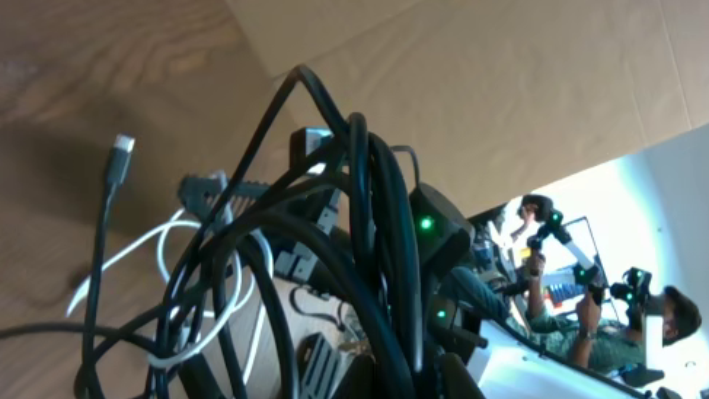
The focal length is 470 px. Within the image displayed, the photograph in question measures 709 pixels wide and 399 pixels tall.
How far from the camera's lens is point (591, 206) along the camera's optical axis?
3.424 meters

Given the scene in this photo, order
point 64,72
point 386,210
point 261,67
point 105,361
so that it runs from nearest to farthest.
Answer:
point 386,210
point 105,361
point 64,72
point 261,67

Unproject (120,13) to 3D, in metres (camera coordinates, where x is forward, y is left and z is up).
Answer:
(0.600, 0.279, 0.223)

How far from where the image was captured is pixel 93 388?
0.368m

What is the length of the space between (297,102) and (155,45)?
31.2cm

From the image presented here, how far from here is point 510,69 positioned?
0.806 m

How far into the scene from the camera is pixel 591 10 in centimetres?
74.0

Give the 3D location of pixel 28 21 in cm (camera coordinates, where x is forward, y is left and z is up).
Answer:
(47.7, 30.4, 16.7)

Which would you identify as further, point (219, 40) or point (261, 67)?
point (261, 67)

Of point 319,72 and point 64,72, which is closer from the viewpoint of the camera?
point 64,72

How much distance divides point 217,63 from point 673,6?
28.77 inches

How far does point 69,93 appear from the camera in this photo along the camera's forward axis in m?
0.485

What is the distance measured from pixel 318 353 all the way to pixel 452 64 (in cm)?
52.9

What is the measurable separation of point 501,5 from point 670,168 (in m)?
3.186

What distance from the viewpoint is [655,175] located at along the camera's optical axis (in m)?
3.243

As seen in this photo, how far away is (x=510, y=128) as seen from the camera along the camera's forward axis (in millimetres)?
852

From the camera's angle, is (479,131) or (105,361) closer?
(105,361)

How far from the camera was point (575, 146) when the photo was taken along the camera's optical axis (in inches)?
33.09

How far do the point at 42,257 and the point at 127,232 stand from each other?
0.087 metres

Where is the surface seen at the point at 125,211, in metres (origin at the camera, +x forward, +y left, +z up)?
(0.489, 0.223, -0.012)

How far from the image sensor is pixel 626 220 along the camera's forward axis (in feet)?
11.165

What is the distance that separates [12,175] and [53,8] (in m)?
0.206

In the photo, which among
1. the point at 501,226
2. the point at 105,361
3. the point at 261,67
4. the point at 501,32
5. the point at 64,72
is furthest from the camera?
the point at 501,226
